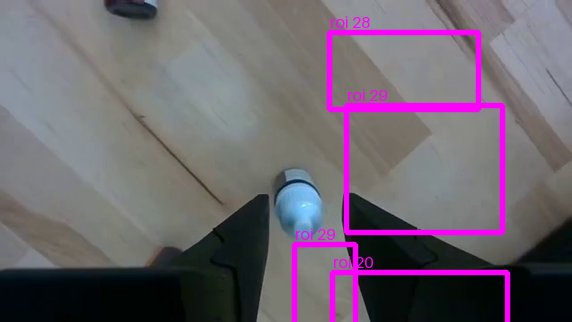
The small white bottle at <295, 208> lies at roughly 10.0 centimeters from the camera.
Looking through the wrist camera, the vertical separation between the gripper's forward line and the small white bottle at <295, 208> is 0.5 centimeters up.
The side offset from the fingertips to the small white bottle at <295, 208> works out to 0.7 centimeters to the left.
